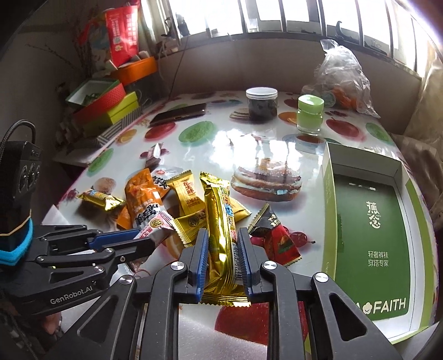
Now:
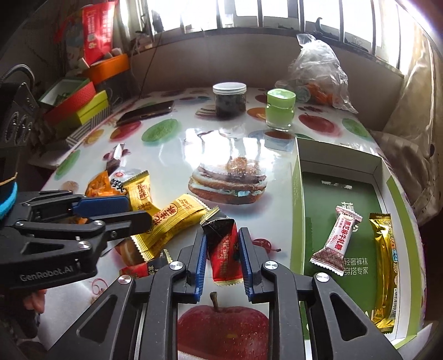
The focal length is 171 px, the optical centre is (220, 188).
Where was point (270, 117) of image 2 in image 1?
[301, 122]
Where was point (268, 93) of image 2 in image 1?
[299, 99]
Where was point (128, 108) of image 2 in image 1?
[159, 109]
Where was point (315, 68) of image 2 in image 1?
[340, 74]
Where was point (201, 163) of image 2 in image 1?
[238, 164]
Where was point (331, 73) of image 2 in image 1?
[355, 79]
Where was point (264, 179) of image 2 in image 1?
[299, 179]
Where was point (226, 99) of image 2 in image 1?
[259, 104]
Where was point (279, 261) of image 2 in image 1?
[314, 252]
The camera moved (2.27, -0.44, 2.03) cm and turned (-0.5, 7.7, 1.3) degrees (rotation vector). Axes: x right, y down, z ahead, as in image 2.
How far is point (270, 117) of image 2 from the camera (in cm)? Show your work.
Match in image 1: (301, 122)
Lens distortion: too large to triangulate
Estimated depth: about 27.9 cm
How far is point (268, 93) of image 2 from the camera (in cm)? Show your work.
Match in image 1: (299, 99)
Lens distortion: too large to triangulate
Estimated depth: about 25.7 cm
